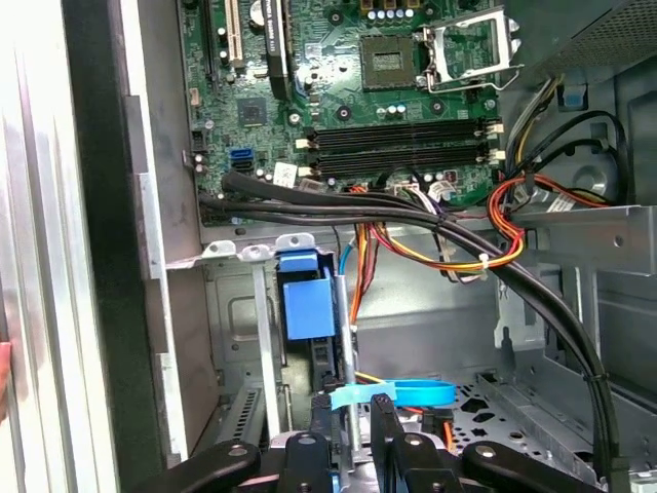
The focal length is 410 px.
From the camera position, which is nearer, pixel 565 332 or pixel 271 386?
pixel 271 386

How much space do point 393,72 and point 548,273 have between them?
21.1 centimetres

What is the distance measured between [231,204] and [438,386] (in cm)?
16.7

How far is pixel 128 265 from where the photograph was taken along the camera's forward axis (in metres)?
0.16

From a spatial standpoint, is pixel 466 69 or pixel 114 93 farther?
pixel 466 69

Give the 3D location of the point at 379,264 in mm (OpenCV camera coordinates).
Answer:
(43, 11, 345)

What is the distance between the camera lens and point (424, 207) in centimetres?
28.4

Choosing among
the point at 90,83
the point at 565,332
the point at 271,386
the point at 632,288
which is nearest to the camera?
the point at 90,83

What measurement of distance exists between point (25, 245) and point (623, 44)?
0.47 m

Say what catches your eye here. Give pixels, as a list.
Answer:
- blue data cable [395,393]

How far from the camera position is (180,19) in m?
0.31

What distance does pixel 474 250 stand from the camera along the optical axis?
10.09 inches

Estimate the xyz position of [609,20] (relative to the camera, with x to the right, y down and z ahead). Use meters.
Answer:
(0.158, -0.130, 0.227)

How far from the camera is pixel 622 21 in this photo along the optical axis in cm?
22.9

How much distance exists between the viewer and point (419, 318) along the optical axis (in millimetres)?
349

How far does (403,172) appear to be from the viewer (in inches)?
12.66

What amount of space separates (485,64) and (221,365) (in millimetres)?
323

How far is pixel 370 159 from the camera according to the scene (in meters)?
0.32
